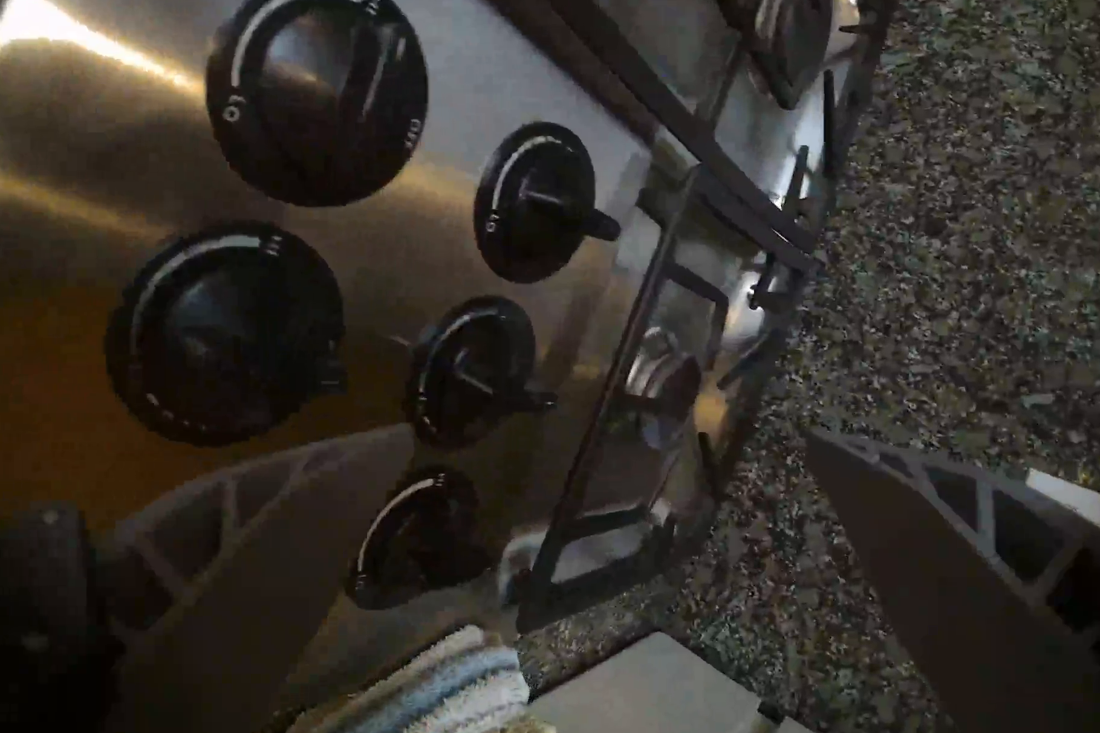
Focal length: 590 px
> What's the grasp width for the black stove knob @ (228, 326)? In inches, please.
2.7
